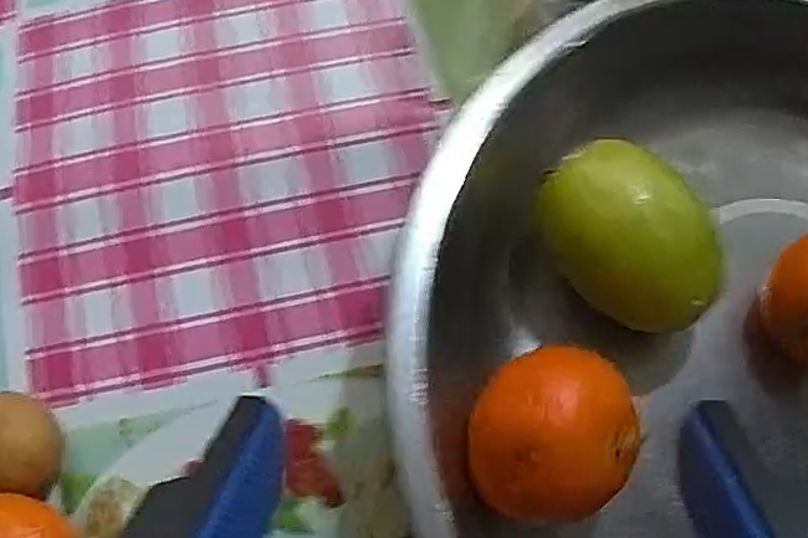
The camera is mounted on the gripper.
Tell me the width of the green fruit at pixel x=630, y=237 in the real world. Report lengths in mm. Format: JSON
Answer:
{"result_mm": 50}
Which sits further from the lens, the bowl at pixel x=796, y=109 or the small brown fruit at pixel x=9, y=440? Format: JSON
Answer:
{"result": "bowl"}
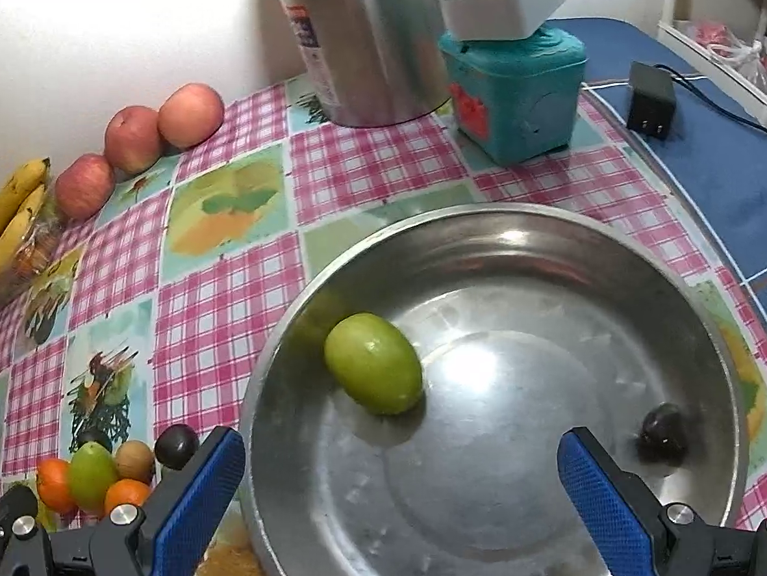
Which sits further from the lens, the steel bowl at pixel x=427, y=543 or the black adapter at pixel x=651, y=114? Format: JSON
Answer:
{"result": "black adapter"}
